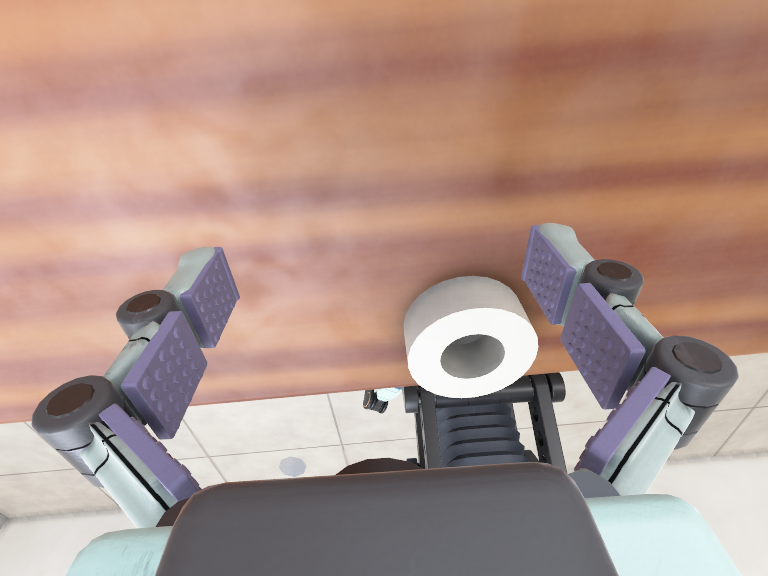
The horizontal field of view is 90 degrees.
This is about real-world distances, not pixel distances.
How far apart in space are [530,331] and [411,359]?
0.061 meters

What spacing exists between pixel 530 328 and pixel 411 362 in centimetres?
6.2

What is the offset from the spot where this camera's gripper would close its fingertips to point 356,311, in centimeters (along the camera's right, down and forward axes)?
(-1.3, 2.3, 7.3)

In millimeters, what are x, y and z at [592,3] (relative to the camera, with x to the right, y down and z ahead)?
(72, -98, 133)

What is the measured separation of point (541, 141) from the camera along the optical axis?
16.0 centimetres

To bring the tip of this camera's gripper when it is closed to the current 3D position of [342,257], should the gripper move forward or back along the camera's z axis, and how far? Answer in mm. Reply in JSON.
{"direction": "forward", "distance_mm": 51}

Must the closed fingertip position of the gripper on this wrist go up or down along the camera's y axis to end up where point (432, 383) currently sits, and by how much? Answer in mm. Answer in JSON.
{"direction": "down", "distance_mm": 63}

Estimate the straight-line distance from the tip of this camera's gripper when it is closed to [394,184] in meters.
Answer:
0.047

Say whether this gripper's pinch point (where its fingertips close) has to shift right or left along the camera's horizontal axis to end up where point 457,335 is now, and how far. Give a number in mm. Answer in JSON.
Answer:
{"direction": "right", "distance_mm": 39}

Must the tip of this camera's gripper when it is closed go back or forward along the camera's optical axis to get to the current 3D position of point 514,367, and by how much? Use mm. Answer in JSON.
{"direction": "forward", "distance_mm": 67}

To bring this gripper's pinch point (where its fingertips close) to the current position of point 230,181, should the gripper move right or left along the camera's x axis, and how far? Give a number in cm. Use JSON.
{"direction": "left", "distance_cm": 6.4}

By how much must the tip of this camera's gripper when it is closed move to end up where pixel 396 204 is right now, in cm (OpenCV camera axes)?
(0.8, -2.8, 3.5)

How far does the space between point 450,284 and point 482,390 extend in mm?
67

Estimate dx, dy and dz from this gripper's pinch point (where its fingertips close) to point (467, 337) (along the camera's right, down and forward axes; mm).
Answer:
(52, 39, 89)

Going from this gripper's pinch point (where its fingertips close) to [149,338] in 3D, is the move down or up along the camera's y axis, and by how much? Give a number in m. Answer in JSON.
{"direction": "down", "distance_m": 0.023}

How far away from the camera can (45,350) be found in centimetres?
22.0

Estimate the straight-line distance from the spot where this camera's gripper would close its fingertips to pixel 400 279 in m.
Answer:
0.062

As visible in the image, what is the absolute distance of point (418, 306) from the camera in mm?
203

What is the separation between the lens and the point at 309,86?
144 millimetres

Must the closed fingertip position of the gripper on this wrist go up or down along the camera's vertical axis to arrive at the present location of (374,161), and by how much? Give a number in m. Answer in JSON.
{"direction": "up", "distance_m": 0.044}
